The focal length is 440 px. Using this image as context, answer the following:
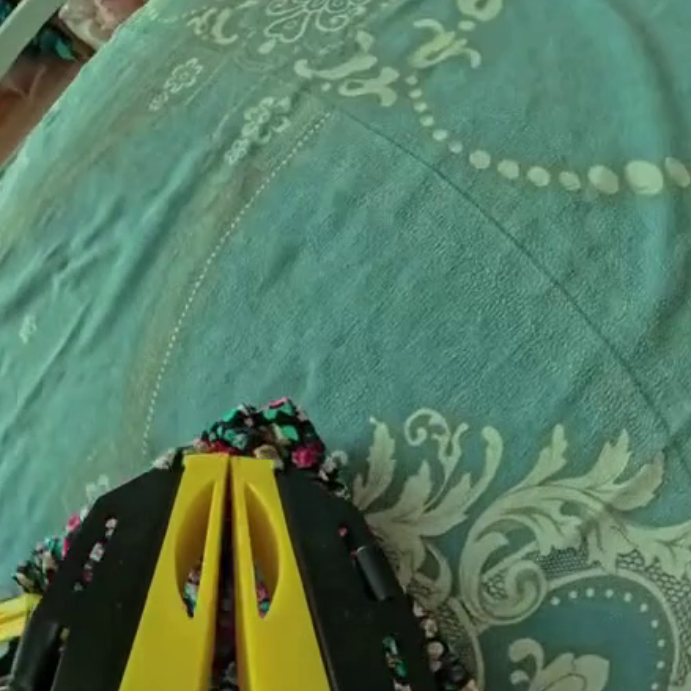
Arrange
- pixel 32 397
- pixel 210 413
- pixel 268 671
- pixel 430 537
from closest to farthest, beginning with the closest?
pixel 268 671, pixel 430 537, pixel 210 413, pixel 32 397

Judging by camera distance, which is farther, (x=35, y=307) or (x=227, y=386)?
(x=35, y=307)

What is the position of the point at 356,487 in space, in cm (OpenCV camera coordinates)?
(0.6, 6.1, 19.1)

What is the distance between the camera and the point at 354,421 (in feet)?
0.66

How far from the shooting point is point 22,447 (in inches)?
10.44

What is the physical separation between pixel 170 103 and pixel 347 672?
0.38 meters

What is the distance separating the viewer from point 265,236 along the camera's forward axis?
9.69 inches

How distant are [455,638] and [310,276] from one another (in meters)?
0.18

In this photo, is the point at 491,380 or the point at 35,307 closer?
the point at 491,380

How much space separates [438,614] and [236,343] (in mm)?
164

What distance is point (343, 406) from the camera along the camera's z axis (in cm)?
20.4

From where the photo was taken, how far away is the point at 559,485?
16.8cm

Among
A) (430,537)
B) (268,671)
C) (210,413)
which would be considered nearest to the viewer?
(268,671)

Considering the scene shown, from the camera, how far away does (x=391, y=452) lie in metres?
0.19

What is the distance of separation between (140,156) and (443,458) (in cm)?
29.6

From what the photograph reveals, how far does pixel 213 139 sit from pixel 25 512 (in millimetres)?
299

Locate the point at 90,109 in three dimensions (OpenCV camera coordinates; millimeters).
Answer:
(-219, -243, 359)

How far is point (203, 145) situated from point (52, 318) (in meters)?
0.17

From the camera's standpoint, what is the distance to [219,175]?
27.1cm

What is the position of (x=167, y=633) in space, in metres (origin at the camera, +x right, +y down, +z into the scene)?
(-0.027, 0.046, 0.057)

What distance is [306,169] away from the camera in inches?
9.86

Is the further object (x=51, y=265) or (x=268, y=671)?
(x=51, y=265)

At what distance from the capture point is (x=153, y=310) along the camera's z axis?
257 millimetres
